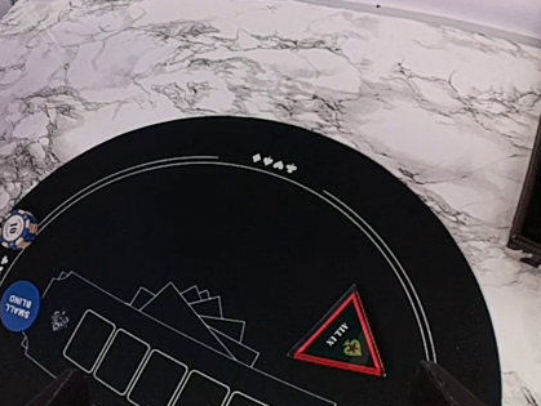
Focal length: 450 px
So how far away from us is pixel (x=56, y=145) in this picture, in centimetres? 44.2
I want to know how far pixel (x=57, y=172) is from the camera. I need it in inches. 16.6
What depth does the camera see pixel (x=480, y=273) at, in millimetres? 305
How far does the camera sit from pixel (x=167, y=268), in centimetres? 35.1
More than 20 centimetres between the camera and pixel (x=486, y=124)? yes
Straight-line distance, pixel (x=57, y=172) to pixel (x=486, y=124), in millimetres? 417
